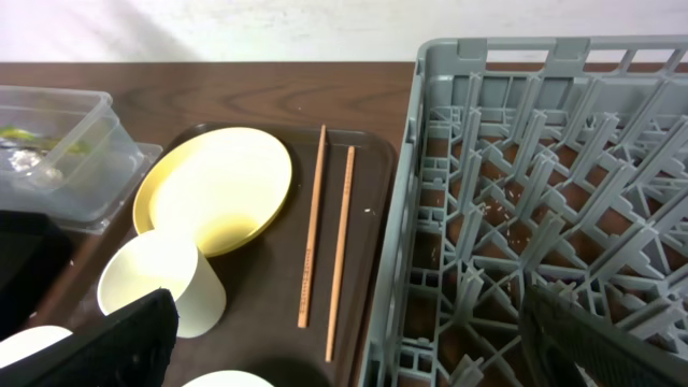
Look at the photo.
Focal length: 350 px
Operator: To grab the cup, should the gripper move toward the left or right side of the image?
Robot: left
Operator: If the camera were level and pointing due south, would the cup be toward the west or east?
Robot: east
Operator: Compared with panning left, does panning the camera right carry more or less chance of the yellow plate at x=211, y=194 blocking the middle of the view?
Robot: less
